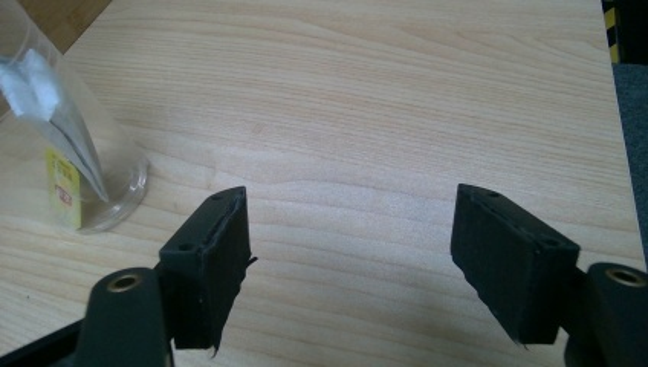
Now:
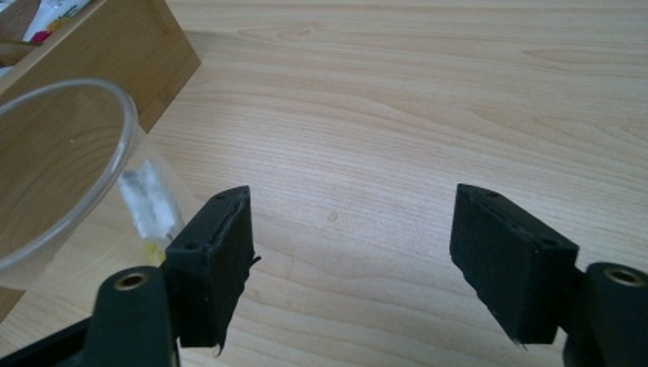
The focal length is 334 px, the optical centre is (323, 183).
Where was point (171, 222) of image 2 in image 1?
[56, 102]
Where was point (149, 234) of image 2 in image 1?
[25, 112]
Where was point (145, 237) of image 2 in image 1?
[21, 116]
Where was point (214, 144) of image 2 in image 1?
[134, 69]
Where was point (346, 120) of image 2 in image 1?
[274, 40]
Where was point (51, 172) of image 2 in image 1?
out of view
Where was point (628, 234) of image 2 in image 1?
[535, 127]
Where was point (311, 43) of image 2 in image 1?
out of view
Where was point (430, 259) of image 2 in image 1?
[353, 160]
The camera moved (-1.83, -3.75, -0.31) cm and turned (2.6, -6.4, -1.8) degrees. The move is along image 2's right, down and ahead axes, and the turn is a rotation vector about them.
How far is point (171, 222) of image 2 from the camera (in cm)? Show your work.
In image 1: (56, 102)
Lens distortion: small
Corrected for the turn = (56, 102) rotated by (-2.6, 6.4, 1.8) degrees = (117, 116)
Parallax in y = 116 - 222 = -106 px
Pixels from centre = 116 - 183 = -67 px
Depth = (focal length * move down - pixels from centre * move ahead) / parallax = (334 * (-3.75) - (-67) * (-0.31)) / (-106) = (-1252.5 - 20.77) / (-106) = -1273.27 / (-106) = 12.0 cm
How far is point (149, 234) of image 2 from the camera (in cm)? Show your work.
In image 1: (25, 112)
Lens distortion: small
Corrected for the turn = (25, 112) rotated by (-2.6, 6.4, 1.8) degrees = (90, 125)
Parallax in y = 125 - 234 = -109 px
Pixels from centre = 125 - 183 = -58 px
Depth = (focal length * move down - pixels from centre * move ahead) / parallax = (334 * (-3.75) - (-58) * (-0.31)) / (-109) = (-1252.5 - 17.98) / (-109) = -1270.48 / (-109) = 11.7 cm
